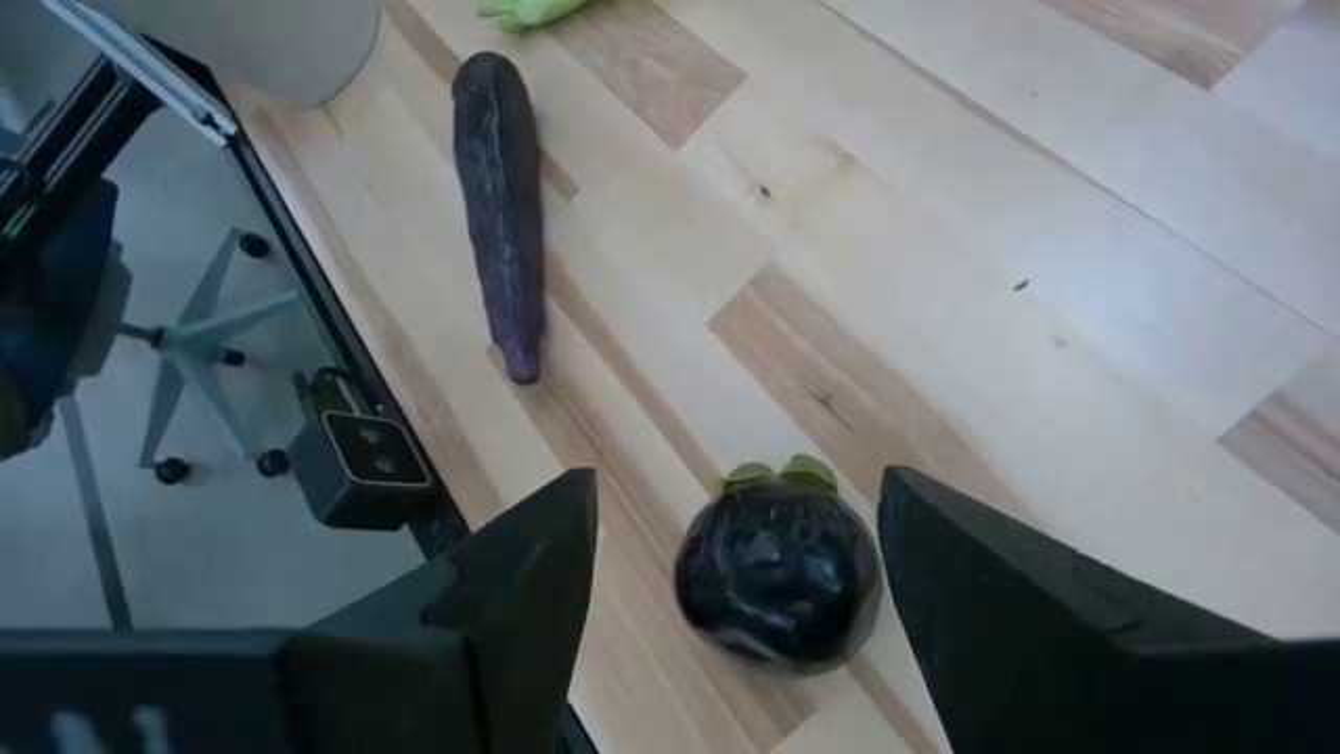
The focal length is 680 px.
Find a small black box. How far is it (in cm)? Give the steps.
Location: (361, 445)
Edges: (297, 481), (404, 428)
Size in pixels = sqrt((404 - 297)^2 + (481 - 428)^2) = 119 px
Physical size ≈ 5.2 cm
Distance = focal length * physical size / size in pixels = 680 * 5.2 / 119 = 29.7 cm
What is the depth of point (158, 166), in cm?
224.9
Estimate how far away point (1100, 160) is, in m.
0.236
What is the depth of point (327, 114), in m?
0.432
